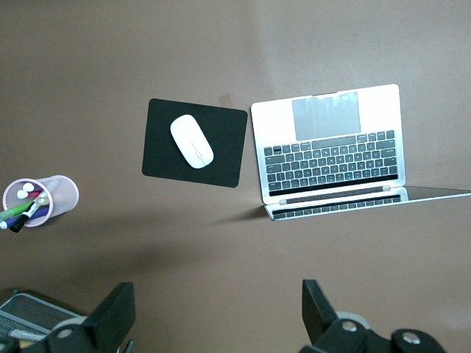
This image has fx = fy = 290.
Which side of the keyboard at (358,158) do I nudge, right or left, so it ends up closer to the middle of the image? right
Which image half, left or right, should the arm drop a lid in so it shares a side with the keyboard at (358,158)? right
